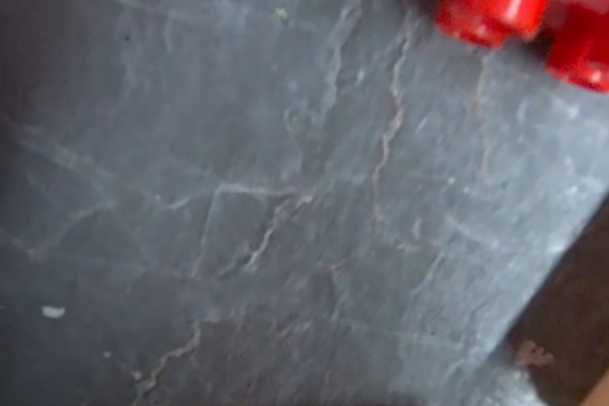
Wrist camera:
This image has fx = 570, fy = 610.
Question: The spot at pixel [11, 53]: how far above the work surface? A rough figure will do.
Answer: 0 millimeters

